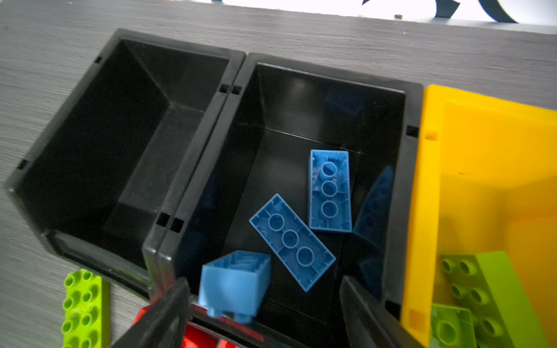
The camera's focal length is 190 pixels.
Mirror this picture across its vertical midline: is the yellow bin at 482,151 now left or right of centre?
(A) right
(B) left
B
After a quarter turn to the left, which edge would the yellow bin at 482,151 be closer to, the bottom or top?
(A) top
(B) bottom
A
